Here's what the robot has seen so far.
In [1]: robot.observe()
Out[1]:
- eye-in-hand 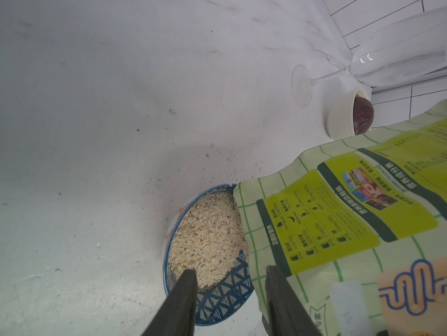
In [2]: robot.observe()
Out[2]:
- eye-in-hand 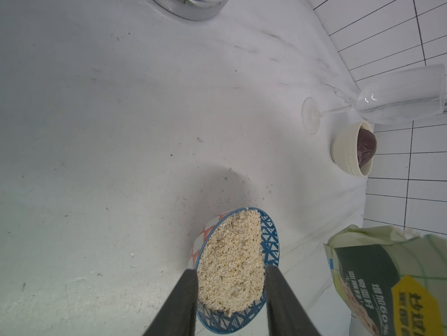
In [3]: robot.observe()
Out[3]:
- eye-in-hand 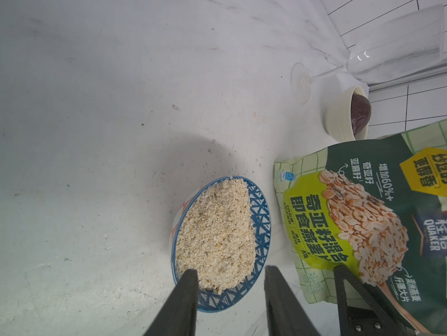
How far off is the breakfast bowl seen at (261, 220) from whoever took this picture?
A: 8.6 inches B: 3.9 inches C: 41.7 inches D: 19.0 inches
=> A
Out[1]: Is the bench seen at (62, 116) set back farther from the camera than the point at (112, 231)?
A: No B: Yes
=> A
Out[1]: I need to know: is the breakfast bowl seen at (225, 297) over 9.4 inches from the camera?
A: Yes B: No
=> B
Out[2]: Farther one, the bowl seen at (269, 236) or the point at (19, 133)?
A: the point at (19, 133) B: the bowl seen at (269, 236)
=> B
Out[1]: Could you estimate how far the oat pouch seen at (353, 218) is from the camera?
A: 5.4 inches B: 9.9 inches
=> A
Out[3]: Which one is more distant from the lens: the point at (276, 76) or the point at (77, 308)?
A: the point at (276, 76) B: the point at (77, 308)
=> A
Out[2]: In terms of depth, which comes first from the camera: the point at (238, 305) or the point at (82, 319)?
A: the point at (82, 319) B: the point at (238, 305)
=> A
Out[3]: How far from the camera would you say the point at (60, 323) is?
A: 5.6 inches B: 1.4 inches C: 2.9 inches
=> A
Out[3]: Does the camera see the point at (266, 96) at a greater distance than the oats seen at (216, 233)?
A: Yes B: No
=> A
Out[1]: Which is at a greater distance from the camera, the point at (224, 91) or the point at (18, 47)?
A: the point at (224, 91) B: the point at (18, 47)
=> A
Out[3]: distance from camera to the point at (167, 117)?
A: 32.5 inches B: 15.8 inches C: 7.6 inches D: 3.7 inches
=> C
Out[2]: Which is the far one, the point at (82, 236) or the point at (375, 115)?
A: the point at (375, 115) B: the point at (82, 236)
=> A
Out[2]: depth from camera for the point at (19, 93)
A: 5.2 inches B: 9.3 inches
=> A
